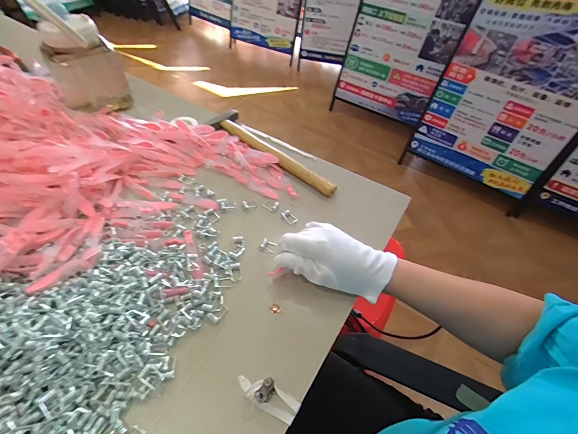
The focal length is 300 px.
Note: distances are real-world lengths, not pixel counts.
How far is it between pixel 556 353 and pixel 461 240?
1.308 meters

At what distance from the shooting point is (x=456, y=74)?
1498 millimetres

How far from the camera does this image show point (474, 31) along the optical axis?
1.480 metres

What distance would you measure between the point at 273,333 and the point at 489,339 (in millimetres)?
245

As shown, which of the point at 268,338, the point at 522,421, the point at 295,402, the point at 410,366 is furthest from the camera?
the point at 410,366

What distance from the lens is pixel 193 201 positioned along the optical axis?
0.443 m

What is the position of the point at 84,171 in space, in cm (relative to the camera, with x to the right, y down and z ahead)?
(-29.1, -6.5, 42.9)

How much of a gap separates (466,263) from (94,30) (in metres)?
1.535

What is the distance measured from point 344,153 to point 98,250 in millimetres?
1585

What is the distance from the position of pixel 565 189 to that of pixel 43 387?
6.357 ft

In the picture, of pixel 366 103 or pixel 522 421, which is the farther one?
pixel 366 103

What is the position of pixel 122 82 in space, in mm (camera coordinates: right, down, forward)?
(-318, -257, 576)

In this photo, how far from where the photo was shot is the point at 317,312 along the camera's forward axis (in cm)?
35.0

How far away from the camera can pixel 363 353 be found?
438mm

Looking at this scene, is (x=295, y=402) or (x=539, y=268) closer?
(x=295, y=402)

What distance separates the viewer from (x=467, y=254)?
4.555 feet

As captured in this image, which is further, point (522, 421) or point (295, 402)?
point (295, 402)

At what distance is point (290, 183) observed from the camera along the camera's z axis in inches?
18.60

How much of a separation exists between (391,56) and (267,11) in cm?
115.0

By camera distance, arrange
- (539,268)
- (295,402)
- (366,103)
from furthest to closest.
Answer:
(366,103), (539,268), (295,402)

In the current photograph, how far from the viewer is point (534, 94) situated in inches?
56.52

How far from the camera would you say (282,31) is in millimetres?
2357

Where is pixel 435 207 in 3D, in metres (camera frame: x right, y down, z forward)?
(0.781, -0.052, 1.601)
